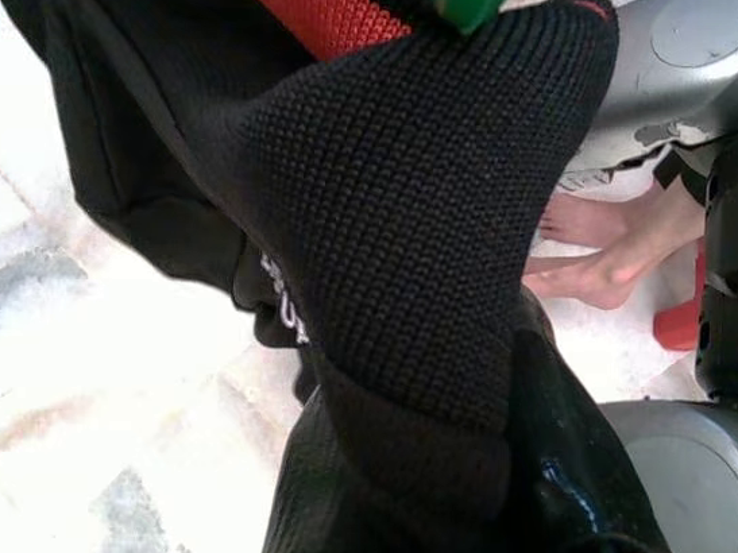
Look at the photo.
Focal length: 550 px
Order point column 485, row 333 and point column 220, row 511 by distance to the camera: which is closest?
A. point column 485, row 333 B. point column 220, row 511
A
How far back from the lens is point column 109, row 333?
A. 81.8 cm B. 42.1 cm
A
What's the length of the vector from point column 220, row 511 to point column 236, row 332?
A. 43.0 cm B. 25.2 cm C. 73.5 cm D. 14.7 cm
B
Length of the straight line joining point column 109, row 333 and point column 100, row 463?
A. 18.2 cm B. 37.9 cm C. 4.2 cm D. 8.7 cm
A
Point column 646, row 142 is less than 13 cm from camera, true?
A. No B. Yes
A
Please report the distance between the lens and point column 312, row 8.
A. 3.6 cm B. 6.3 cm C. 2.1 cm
B
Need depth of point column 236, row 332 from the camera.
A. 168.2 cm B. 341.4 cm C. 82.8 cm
C
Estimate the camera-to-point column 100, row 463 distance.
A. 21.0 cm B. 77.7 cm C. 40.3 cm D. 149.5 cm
B
